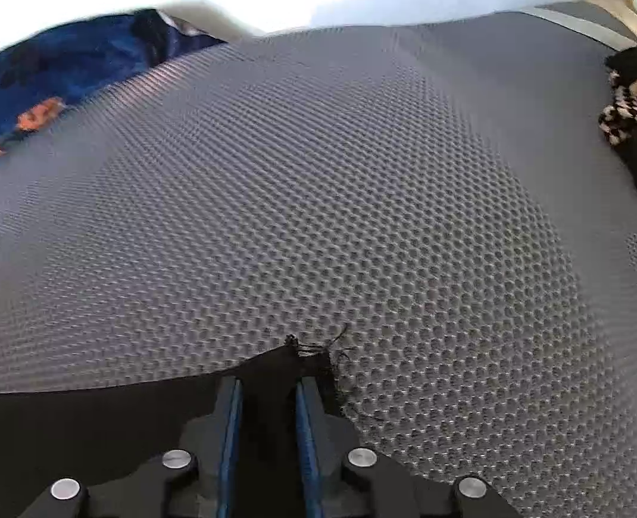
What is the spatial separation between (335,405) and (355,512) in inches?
2.72

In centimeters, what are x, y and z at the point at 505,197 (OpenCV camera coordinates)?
(11.0, -3.7, 19.3)

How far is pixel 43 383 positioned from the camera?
0.470ft

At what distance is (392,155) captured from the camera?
0.21 m

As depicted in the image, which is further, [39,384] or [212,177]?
[212,177]

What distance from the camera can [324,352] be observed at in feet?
0.48

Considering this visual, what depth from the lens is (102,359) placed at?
0.493 ft

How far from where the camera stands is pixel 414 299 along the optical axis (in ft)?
0.53

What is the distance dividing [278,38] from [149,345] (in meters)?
0.33

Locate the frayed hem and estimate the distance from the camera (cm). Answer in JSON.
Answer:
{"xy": [315, 361], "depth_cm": 14.3}

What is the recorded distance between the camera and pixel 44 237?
0.20 meters

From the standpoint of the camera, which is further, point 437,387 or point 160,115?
point 160,115

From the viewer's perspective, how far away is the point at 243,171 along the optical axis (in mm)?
215

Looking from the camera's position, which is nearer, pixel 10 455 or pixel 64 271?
pixel 10 455

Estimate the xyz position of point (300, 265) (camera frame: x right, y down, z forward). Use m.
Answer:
(-0.009, 0.003, 0.174)

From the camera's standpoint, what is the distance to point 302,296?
164 millimetres

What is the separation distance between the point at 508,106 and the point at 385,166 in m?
0.14

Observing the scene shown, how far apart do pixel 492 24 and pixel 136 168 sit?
0.45m
